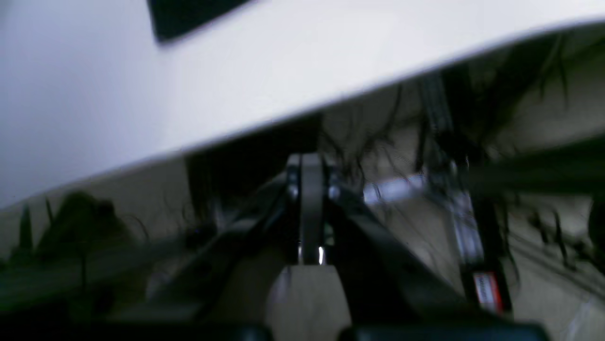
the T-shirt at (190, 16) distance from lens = 20.8 centimetres
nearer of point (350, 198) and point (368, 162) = Point (350, 198)
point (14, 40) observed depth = 29.0 centimetres
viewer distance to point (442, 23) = 15.0 centimetres
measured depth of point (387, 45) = 15.9 centimetres
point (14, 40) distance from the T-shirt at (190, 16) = 26.1 centimetres
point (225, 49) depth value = 19.7 centimetres
